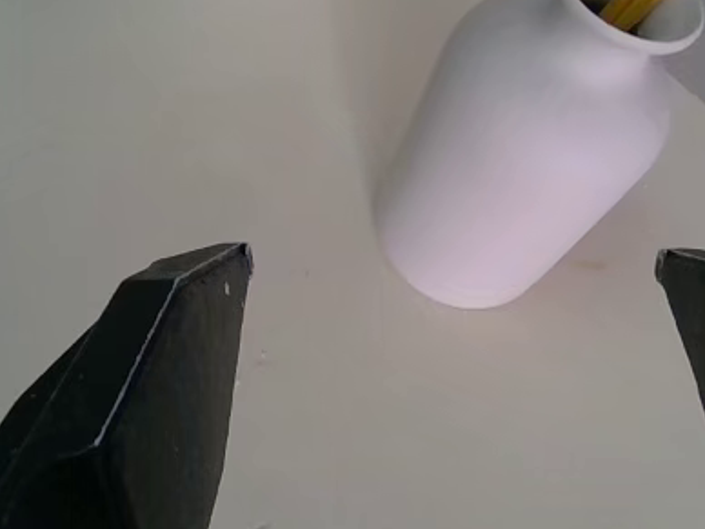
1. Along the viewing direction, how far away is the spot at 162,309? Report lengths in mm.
I'd estimate 75mm.
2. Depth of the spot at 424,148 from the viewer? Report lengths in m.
Roughly 0.245m from the viewpoint.
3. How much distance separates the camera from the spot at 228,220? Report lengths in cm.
29.0cm from the camera.
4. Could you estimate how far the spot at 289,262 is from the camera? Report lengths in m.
Somewhere near 0.288m.
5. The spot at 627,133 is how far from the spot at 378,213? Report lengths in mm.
Straight line: 110mm.
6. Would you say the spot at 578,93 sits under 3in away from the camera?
no
